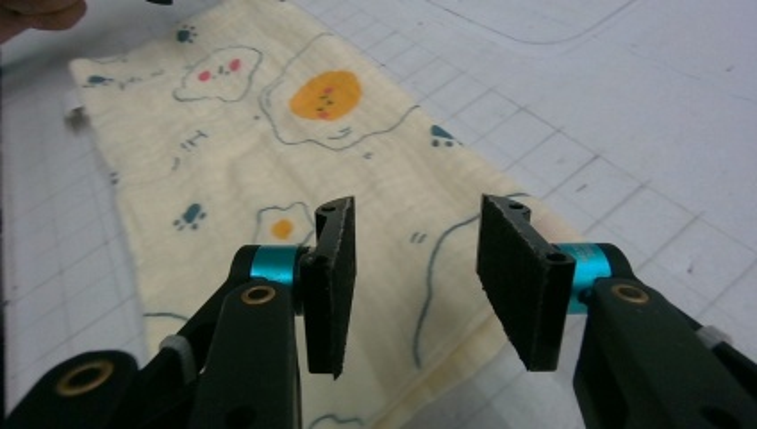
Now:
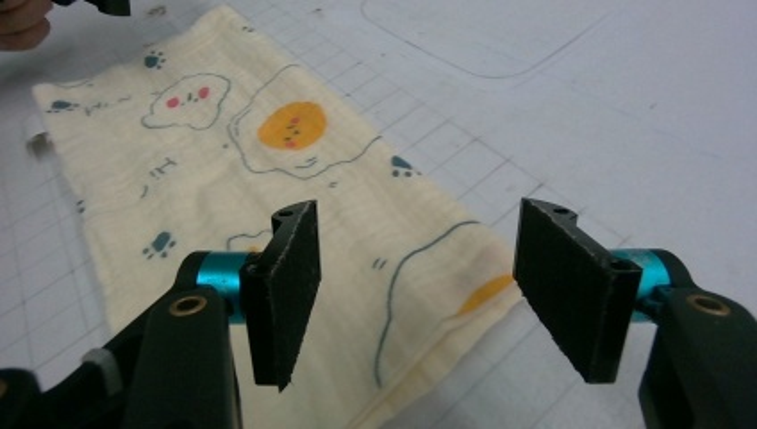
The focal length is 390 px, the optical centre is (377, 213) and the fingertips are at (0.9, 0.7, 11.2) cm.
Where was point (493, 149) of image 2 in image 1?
[542, 118]
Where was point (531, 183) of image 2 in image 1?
[584, 154]
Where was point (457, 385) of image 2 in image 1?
[505, 368]
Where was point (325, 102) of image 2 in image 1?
[360, 71]
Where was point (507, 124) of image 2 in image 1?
[558, 92]
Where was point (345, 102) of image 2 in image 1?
[381, 71]
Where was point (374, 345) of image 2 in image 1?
[412, 324]
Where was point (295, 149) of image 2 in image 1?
[328, 119]
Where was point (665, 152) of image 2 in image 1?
[745, 120]
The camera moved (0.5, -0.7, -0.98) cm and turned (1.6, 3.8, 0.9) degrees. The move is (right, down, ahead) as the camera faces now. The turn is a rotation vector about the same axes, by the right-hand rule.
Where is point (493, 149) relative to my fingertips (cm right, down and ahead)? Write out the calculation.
In image 1: (542, 118)
Lens distortion: small
Corrected for the turn = (542, 118) rotated by (-1.6, -3.8, -0.9) degrees = (510, 129)
Shift in y = 129 - 149 = -20 px
Pixels from centre = 129 - 213 = -84 px
Depth = (focal length · move down - pixels from centre · move ahead) / shift = (390 · (-0.7) - (-84) · (-0.98)) / (-20) = (-273 - 82.32) / (-20) = -355.32 / (-20) = 17.8 cm
Right of the camera = (x - centre x) · depth / focal length = (493 - 377) · 17.8 / 390 = 5.3 cm
Down from the camera = (y - centre y) · depth / focal length = (149 - 213) · 17.8 / 390 = -2.9 cm
Offset = (right, down, depth) - fingertips = (5.3, -2.9, 17.8) - (0.9, 0.7, 11.2) = (4.4, -3.6, 6.6) cm
If I closed now, would that point be between the fingertips? no
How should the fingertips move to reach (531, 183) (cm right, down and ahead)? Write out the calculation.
In image 1: (584, 154)
Lens distortion: small, but there's too little parallax to triangulate reliably
Depth by eye ≈ 16.9 cm
Right of the camera = (x - centre x) · depth / focal length = (531 - 377) · 16.9 / 390 = 6.7 cm
Down from the camera = (y - centre y) · depth / focal length = (183 - 213) · 16.9 / 390 = -1.3 cm
Offset = (right, down, depth) - fingertips = (6.7, -1.3, 16.9) - (0.9, 0.7, 11.2) = (5.8, -2.0, 5.7) cm
If I closed now, would that point be between the fingertips? no
